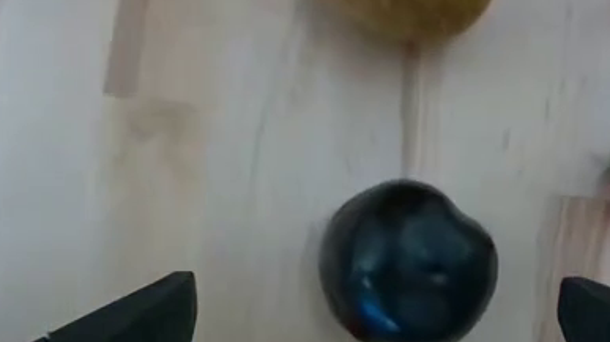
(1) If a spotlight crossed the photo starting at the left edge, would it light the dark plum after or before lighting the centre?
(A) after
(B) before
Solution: A
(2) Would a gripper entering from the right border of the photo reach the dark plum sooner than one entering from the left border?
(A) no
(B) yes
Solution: B
